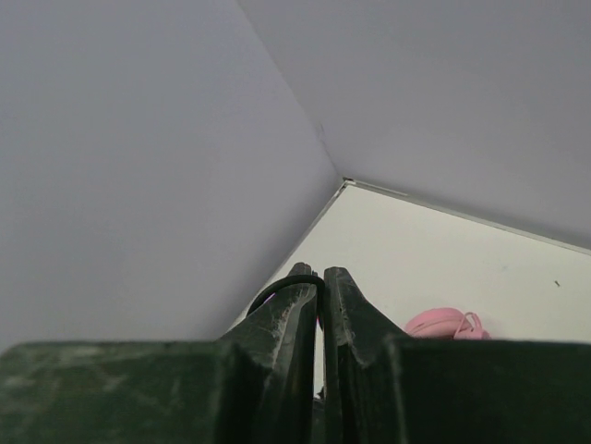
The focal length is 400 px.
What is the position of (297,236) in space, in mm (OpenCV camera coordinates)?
(8, 36, 1022)

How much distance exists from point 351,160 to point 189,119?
15.47 inches

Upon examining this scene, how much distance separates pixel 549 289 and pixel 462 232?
0.192 meters

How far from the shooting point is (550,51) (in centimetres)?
43.4

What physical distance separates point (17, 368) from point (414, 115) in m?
0.711

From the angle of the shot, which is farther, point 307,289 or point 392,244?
point 392,244

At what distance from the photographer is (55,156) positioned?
63.1 centimetres

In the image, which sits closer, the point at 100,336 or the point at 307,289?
the point at 307,289

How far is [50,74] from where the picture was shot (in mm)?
595

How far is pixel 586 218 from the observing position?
594mm

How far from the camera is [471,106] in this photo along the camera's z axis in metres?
0.579

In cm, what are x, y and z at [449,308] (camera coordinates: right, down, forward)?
(23.5, 13.2, 59.0)

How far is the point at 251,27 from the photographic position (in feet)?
2.547

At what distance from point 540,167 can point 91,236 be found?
0.736 m

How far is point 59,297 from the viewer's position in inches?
27.29

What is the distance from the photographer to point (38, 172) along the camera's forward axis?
2.041 feet

